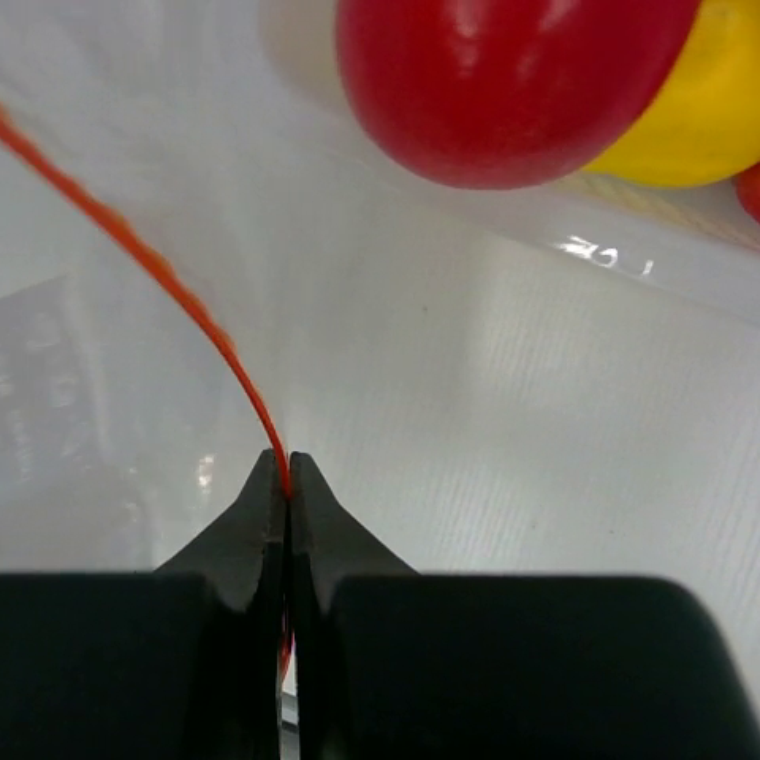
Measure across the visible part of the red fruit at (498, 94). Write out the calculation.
Real span ≈ 6.6 cm
Opposite edges: (349, 94), (654, 94)
Apparent span = 654 - 349 = 305 px
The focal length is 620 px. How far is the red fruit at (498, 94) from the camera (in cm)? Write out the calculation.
Depth = focal length × real span / apparent span = 620 × 6.6 / 305 = 13.4 cm
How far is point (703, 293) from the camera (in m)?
0.25
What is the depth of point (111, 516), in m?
0.34
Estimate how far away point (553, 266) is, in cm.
26.1
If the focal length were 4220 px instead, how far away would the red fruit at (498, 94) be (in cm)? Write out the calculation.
Depth = focal length × real span / apparent span = 4220 × 6.6 / 305 = 91.3 cm
